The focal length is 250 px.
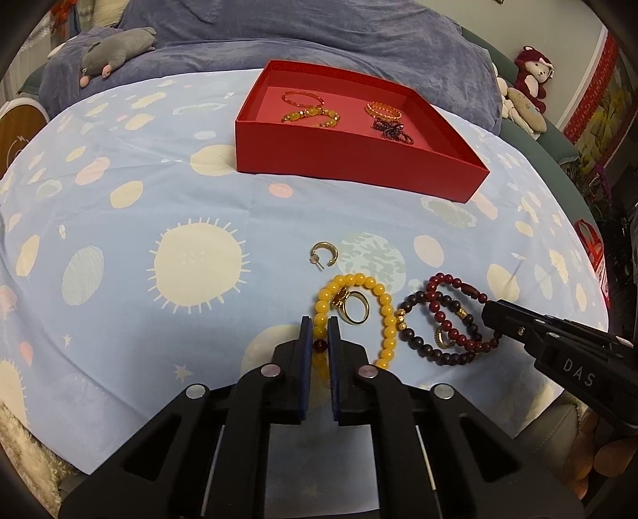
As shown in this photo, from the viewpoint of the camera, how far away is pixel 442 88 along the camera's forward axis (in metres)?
0.802

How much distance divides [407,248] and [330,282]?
73 mm

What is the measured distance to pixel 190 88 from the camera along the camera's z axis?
11.33 inches

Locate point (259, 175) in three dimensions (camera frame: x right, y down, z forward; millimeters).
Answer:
(-49, -70, 191)

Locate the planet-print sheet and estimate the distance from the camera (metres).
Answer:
[160, 200], 0.160 metres

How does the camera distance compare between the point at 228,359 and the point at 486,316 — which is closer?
the point at 228,359

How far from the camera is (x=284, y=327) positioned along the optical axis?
0.132 meters

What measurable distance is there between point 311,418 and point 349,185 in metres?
0.179

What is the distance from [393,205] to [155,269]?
7.55 inches

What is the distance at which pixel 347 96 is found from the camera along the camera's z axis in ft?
1.106

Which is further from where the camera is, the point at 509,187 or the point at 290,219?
the point at 509,187

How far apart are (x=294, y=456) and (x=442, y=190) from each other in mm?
248

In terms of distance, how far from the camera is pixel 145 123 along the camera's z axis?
21.6 cm

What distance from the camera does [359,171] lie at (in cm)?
19.7

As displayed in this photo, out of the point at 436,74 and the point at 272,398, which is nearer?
the point at 272,398

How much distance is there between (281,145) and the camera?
171mm

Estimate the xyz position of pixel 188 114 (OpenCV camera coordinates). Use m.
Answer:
(-0.164, -0.182, 0.237)

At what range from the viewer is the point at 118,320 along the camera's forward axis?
0.355 feet
